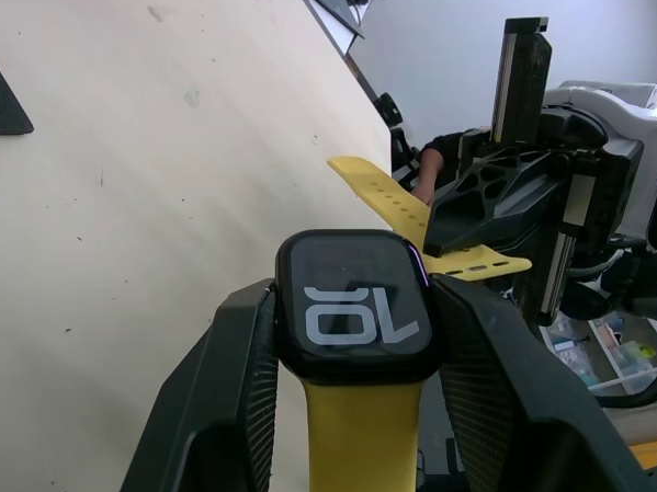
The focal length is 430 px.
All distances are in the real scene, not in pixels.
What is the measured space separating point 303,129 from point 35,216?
24.4cm

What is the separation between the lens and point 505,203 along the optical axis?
0.411 ft

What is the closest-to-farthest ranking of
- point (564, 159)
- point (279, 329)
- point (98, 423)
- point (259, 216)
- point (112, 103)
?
point (279, 329), point (98, 423), point (564, 159), point (112, 103), point (259, 216)

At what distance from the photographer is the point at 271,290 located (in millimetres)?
97

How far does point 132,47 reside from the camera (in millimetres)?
215

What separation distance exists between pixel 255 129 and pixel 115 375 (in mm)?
192

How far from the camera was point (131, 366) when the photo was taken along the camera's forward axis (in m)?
0.134

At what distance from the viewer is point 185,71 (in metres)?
0.244

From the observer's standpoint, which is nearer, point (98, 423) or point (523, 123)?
point (98, 423)

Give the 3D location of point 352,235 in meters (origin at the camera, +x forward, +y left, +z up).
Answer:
(0.108, -0.005, 0.003)

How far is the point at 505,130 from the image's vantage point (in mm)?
152

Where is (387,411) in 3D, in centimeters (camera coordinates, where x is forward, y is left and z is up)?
(8.7, -1.2, -3.3)

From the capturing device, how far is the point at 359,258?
102 millimetres

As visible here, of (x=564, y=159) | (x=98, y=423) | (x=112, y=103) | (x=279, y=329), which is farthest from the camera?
(x=112, y=103)

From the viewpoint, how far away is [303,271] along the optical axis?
97 mm

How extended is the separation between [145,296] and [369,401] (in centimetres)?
10.0

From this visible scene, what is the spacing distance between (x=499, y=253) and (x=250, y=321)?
0.077m

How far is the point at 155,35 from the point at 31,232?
0.521 ft

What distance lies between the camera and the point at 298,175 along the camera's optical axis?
302 millimetres

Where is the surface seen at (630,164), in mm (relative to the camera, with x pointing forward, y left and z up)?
(134, -93, 25)

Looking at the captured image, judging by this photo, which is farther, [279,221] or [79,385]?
[279,221]

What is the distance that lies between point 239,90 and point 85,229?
0.178m

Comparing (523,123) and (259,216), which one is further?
(259,216)
